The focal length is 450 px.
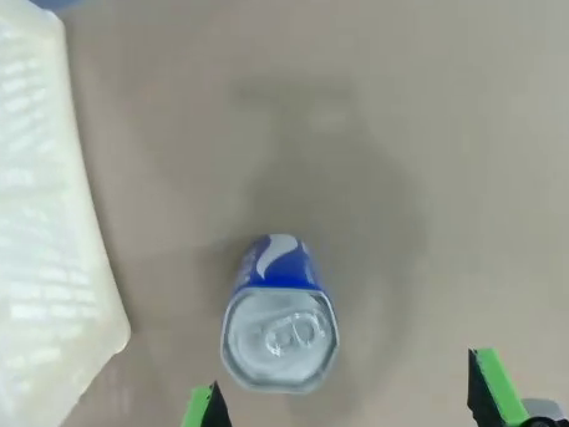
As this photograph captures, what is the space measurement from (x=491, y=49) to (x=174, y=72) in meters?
0.23

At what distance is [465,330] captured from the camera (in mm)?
326

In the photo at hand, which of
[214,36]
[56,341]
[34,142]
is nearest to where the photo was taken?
[56,341]

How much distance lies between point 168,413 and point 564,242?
35.1cm

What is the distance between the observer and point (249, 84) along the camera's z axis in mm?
303

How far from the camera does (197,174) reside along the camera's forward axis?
1.009 feet

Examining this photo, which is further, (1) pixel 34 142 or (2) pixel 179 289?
(2) pixel 179 289

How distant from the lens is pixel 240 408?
0.33m

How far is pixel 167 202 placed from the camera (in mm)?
309

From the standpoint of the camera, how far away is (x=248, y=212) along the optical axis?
12.27 inches

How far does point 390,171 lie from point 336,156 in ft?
0.13

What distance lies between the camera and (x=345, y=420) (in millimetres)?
331

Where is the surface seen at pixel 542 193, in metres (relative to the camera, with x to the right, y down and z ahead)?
(0.203, -0.018, 0.317)

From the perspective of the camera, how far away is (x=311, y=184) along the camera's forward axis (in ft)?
1.02

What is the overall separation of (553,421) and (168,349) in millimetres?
284

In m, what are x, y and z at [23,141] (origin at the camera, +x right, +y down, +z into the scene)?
(-0.146, -0.041, 0.221)

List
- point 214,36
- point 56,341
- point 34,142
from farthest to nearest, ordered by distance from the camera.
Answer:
1. point 214,36
2. point 34,142
3. point 56,341

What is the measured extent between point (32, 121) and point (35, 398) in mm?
157

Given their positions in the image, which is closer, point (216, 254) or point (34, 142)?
point (34, 142)

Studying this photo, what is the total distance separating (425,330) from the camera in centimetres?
32.5

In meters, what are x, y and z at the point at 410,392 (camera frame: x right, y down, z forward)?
(0.099, 0.143, 0.330)

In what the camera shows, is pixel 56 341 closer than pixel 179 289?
Yes

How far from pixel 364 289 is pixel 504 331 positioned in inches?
5.03
